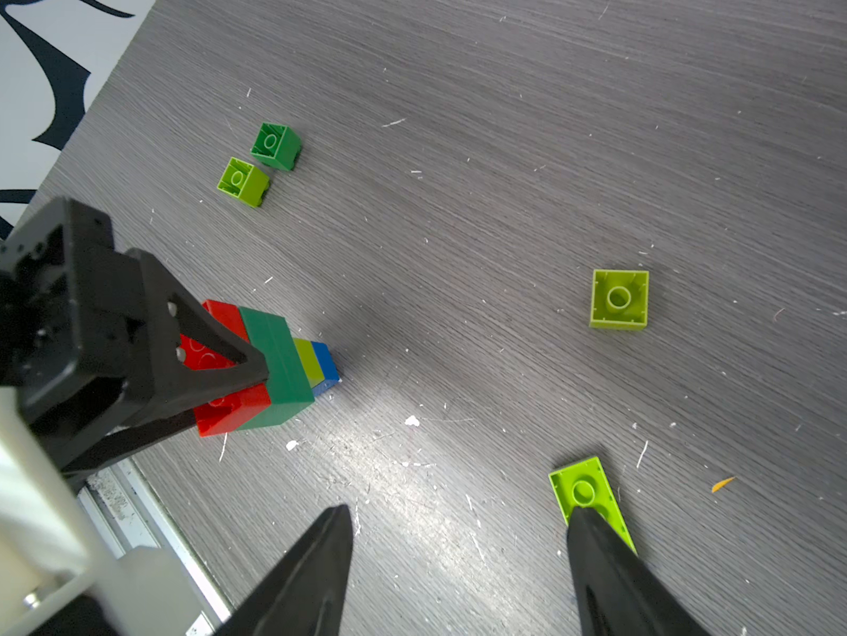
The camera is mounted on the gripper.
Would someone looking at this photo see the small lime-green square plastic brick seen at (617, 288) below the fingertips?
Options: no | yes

no

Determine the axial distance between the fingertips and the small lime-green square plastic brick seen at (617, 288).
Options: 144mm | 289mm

144mm

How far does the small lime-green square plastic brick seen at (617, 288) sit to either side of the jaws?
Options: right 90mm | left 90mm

right 90mm

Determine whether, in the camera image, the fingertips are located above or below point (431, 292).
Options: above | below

below

